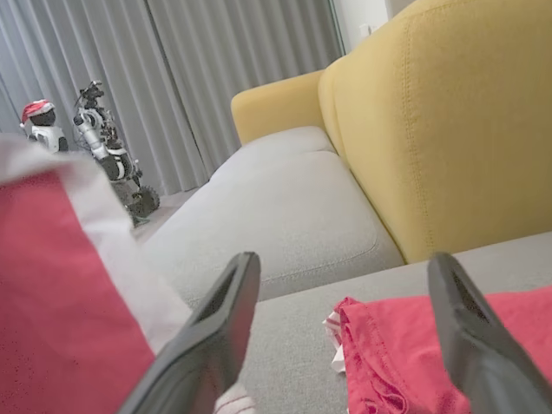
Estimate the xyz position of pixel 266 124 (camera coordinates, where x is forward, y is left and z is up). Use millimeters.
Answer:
(2960, 52, 551)

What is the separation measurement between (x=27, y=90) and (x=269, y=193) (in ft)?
11.611

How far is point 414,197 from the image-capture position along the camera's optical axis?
0.611 m

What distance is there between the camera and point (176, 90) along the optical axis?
3806 mm

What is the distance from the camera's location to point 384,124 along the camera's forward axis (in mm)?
634

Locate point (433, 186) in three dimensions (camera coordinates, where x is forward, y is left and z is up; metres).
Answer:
(0.583, -0.222, 0.030)

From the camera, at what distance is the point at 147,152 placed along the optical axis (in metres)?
3.932

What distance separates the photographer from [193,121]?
12.656 feet

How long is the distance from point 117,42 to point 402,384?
400.5 centimetres

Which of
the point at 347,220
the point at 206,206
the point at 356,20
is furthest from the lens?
the point at 356,20

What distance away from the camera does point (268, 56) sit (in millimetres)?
3687

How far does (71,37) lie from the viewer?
3.756 meters

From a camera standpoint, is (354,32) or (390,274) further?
(354,32)

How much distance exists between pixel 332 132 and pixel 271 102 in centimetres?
107.6

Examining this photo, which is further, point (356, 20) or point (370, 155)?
point (356, 20)

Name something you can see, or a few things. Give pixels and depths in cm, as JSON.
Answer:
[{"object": "yellow cushion", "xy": [476, 109], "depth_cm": 54.0}]

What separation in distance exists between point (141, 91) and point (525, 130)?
368.0 cm

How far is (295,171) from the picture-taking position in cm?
131.1
